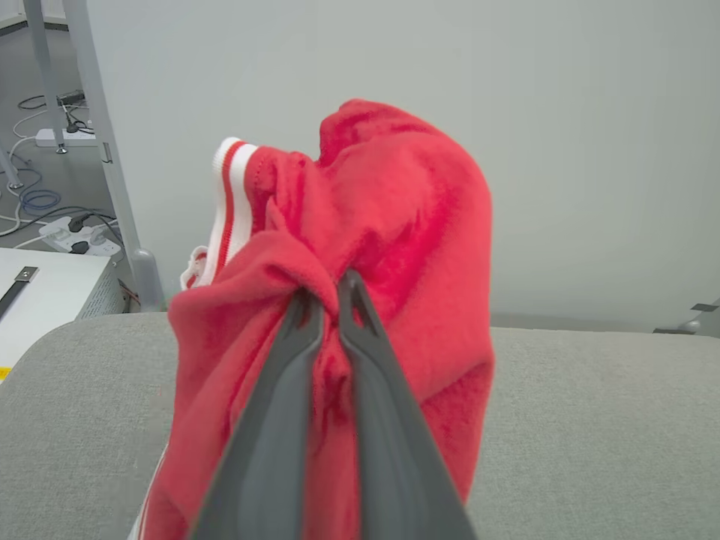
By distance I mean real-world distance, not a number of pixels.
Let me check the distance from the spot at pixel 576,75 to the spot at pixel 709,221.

40.5 cm

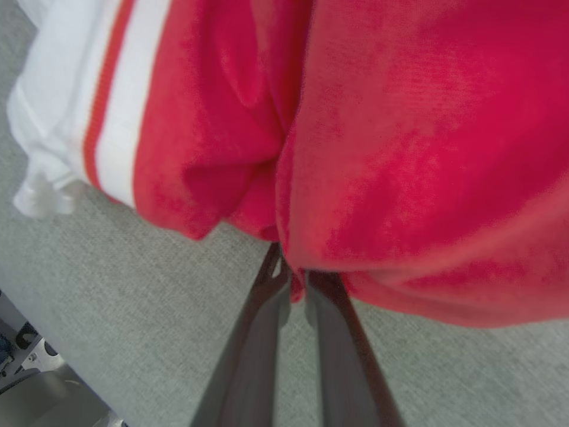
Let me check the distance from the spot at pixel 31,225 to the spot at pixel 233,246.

9.3 cm

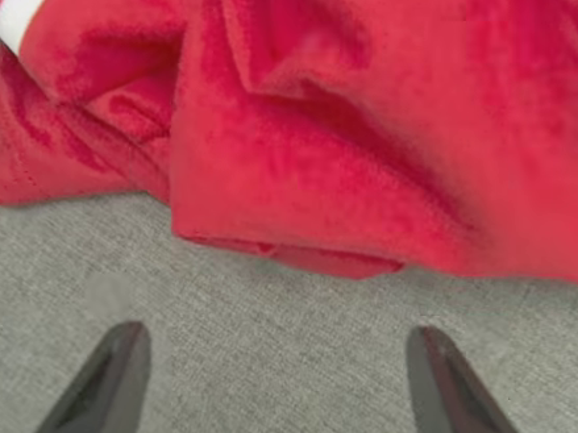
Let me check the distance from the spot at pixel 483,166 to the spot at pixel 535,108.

1.4 cm

